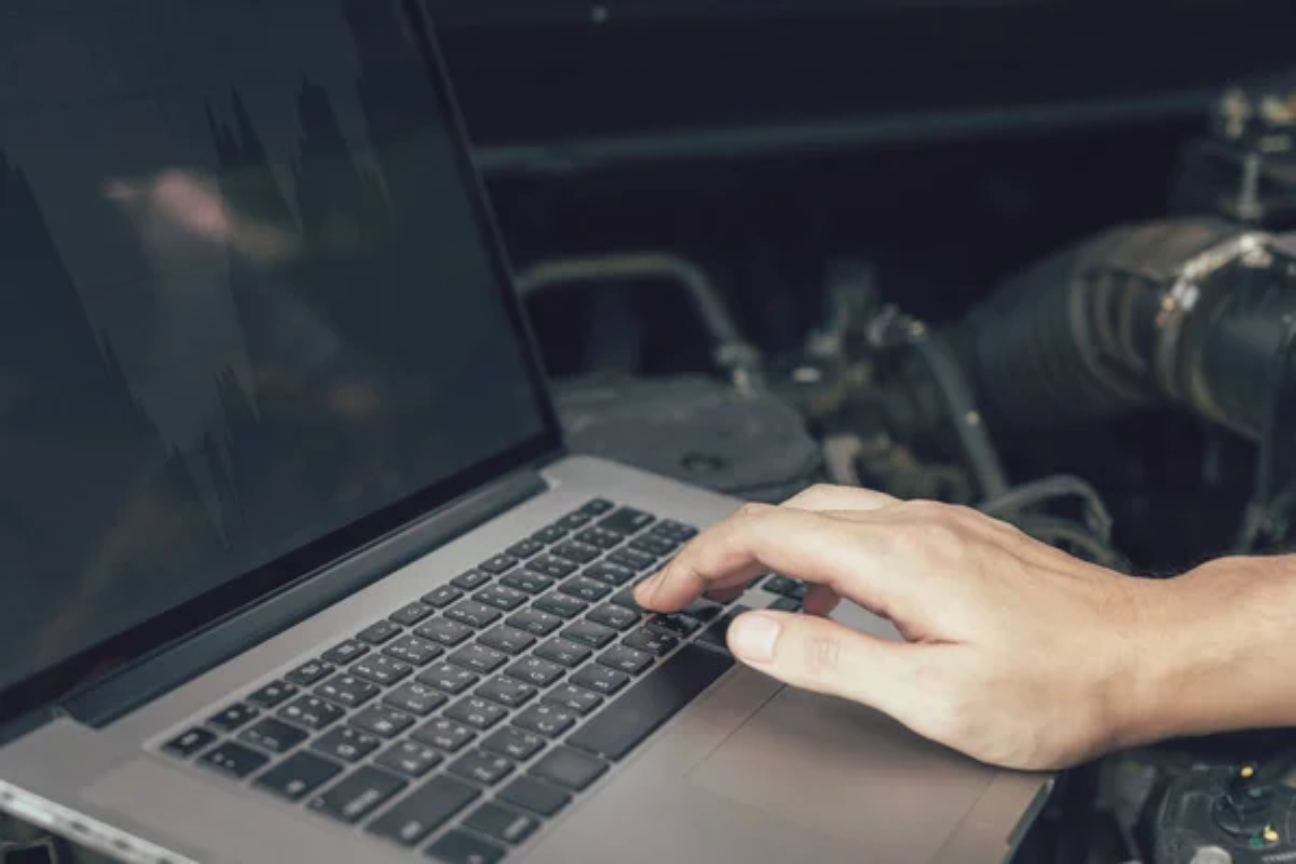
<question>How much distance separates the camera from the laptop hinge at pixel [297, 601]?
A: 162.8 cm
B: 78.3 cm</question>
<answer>B</answer>
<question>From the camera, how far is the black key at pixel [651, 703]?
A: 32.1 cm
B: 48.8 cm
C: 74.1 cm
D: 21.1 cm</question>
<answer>C</answer>
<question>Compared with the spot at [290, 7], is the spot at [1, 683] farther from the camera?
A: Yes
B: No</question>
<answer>B</answer>
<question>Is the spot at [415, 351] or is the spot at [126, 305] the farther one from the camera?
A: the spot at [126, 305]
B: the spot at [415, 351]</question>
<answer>B</answer>
